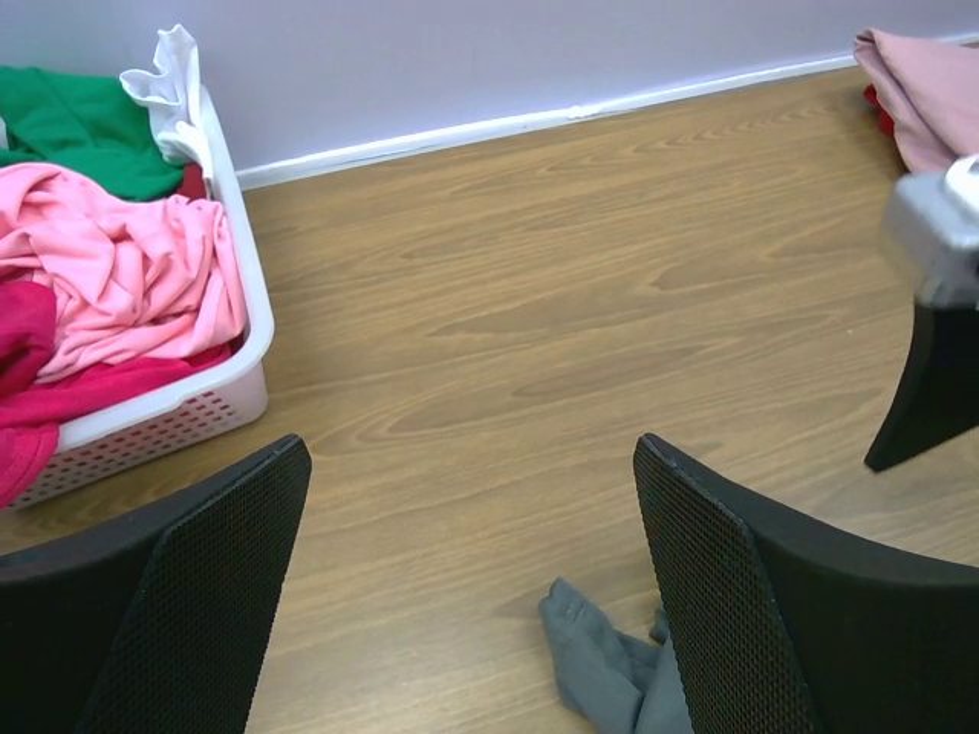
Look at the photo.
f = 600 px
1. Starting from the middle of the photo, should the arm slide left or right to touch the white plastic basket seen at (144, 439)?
left
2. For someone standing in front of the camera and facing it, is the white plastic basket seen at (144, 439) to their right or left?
right
